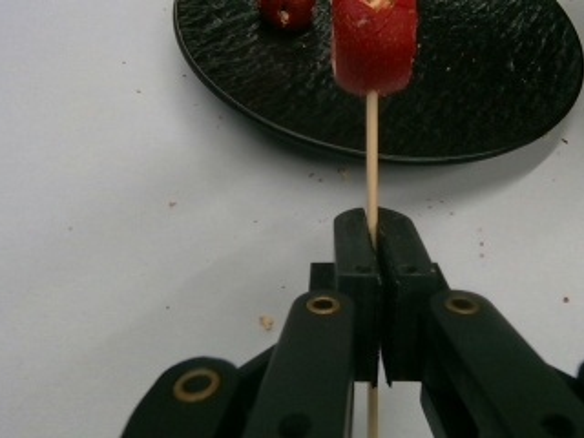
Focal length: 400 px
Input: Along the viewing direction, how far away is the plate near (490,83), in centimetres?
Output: About 18.9 centimetres
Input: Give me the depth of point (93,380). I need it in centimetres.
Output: About 12.9 centimetres
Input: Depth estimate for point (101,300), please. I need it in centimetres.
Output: About 14.2 centimetres
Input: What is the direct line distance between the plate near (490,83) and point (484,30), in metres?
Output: About 0.048 metres
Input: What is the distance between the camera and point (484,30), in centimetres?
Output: About 21.4 centimetres
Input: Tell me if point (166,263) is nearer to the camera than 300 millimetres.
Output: Yes
